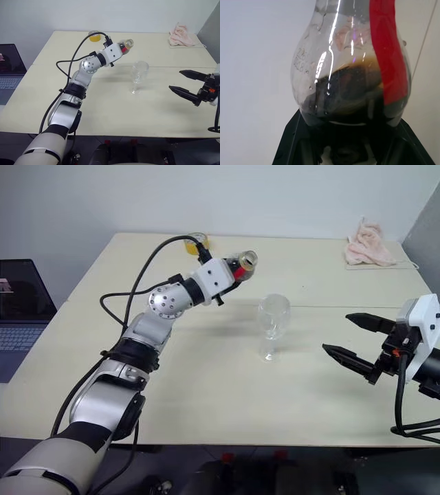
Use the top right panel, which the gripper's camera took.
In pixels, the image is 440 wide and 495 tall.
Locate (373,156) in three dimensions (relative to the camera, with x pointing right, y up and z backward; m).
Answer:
(0.023, -0.038, -0.071)

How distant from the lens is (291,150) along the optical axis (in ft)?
0.199

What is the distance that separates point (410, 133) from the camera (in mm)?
67

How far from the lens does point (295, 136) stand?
63 millimetres

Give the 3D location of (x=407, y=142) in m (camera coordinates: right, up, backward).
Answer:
(0.037, -0.028, -0.064)

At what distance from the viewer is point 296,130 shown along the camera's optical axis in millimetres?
65

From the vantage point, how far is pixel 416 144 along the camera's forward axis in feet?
0.205

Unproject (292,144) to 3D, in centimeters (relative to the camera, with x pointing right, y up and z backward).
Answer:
(-1.7, -2.8, -6.2)

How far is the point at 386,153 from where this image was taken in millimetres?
68

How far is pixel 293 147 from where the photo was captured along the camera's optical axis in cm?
6.1

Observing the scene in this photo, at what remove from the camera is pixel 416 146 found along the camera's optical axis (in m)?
0.062

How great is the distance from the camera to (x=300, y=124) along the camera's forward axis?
68mm
